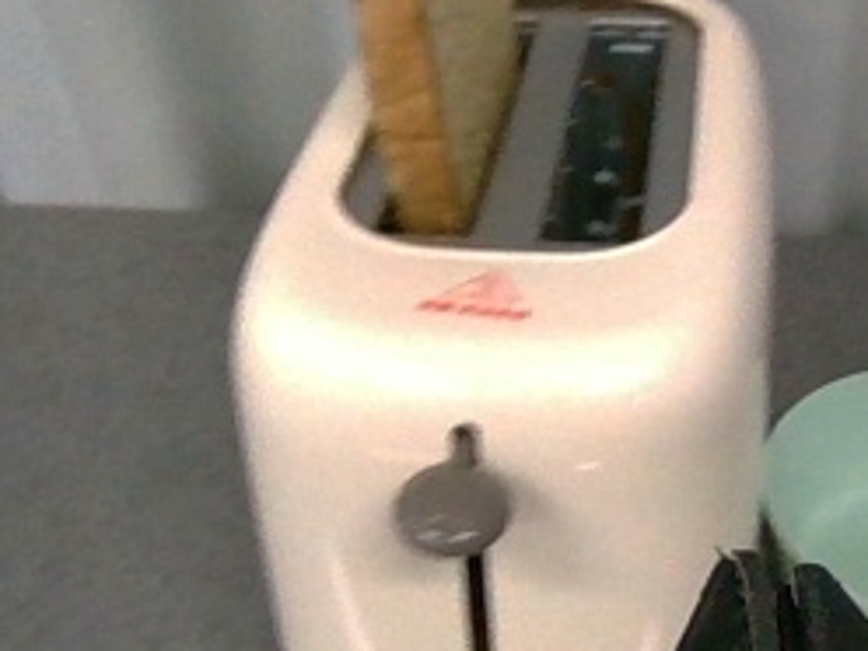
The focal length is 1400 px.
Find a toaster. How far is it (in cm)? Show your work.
Location: (509, 418)
Edge pixels: (236, 397), (764, 397)
Apparent span = 764 - 236 = 528 px
Actual span ≈ 12.0 cm
Depth = focal length * actual span / apparent span = 1400 * 12.0 / 528 = 31.8 cm
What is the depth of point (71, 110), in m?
0.63
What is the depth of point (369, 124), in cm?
38.0
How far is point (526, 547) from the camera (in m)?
0.31
